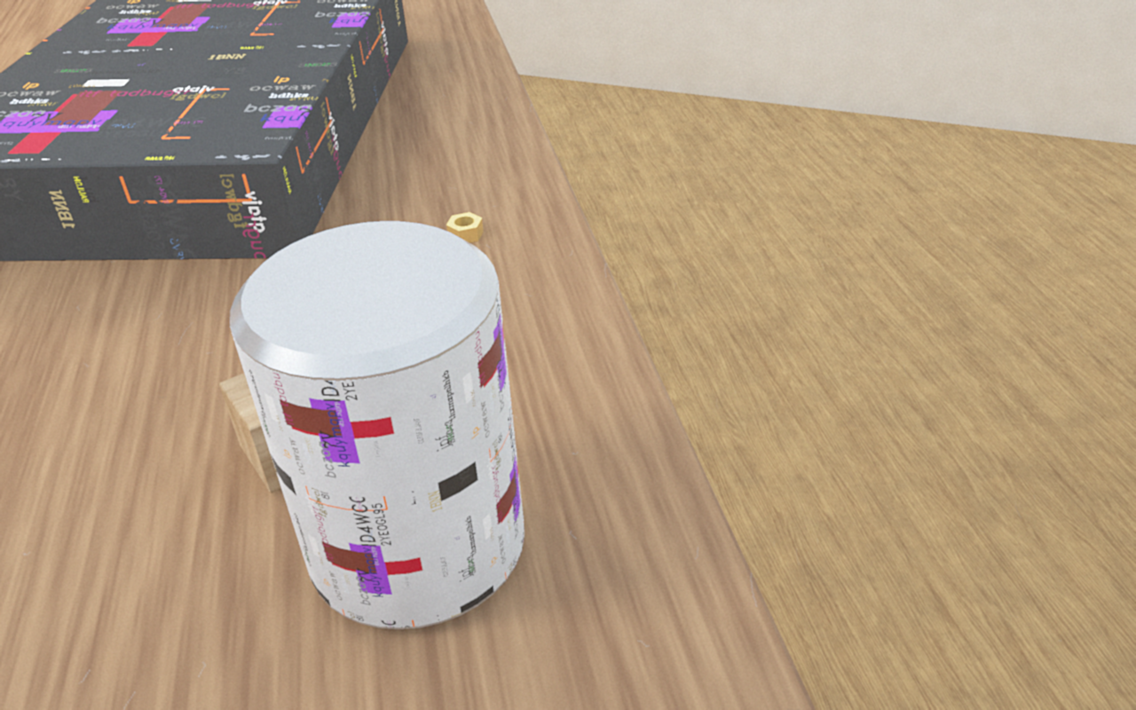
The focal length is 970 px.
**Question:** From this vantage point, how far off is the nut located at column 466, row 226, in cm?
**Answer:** 49.0 centimetres

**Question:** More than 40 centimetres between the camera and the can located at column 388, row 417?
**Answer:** No

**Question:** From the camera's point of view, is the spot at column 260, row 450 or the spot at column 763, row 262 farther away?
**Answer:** The spot at column 763, row 262

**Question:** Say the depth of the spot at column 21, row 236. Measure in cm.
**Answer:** 48.9 centimetres

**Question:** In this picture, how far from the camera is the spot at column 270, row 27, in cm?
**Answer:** 60.6 centimetres

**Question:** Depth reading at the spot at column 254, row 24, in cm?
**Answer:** 61.1 centimetres

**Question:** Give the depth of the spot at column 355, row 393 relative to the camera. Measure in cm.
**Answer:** 24.5 centimetres

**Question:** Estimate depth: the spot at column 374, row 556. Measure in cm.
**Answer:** 28.3 centimetres

